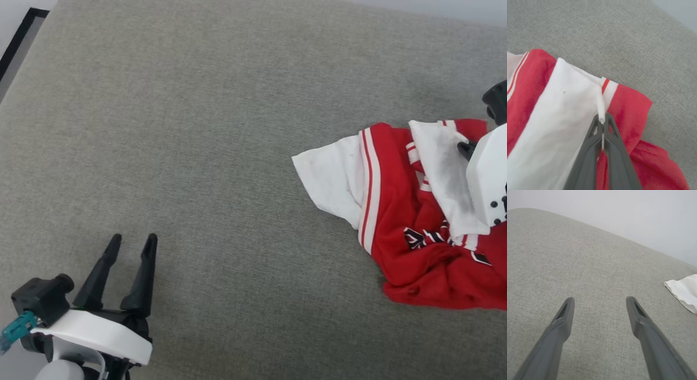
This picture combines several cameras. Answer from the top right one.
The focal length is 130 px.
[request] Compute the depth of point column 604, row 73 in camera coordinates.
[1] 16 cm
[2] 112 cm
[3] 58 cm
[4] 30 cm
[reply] 1
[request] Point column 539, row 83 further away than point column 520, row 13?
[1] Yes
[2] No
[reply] 2
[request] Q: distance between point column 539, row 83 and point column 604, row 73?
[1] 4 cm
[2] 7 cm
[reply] 2
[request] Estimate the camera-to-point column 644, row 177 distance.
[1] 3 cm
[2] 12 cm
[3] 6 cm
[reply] 2
